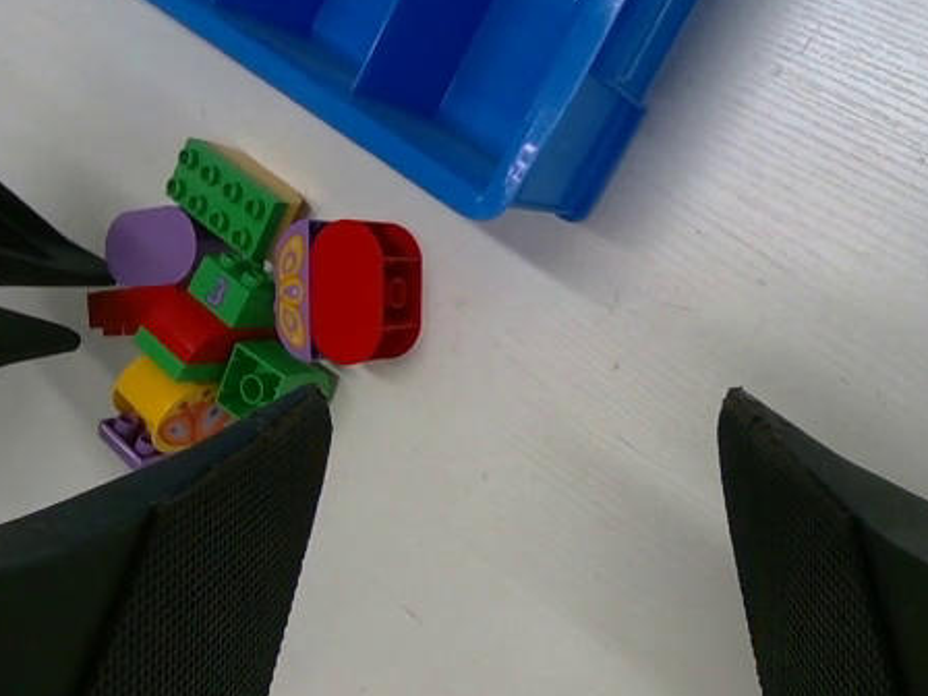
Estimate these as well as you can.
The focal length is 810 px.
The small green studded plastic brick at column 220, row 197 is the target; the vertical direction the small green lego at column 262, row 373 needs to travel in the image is up.
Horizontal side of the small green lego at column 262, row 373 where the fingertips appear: right
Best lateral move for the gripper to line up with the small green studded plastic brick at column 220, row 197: left.
